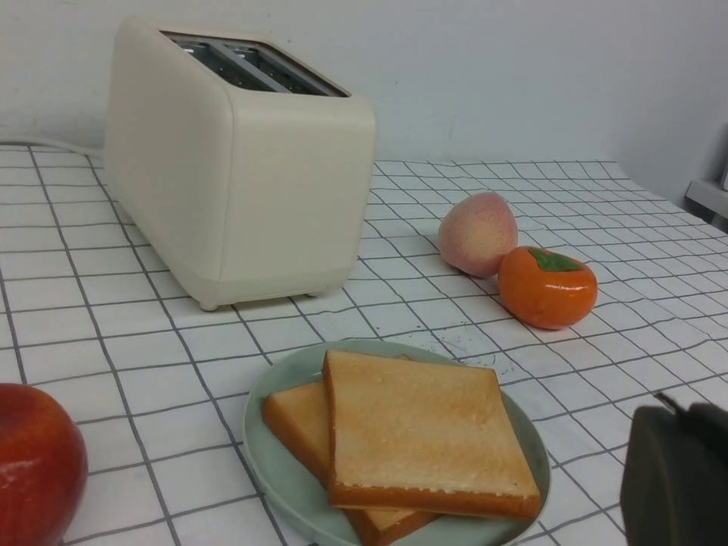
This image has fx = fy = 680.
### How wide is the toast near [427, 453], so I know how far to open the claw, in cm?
About 11.3 centimeters

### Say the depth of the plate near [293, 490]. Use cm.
About 36.7 centimeters

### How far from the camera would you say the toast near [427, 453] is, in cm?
About 37.6 centimeters

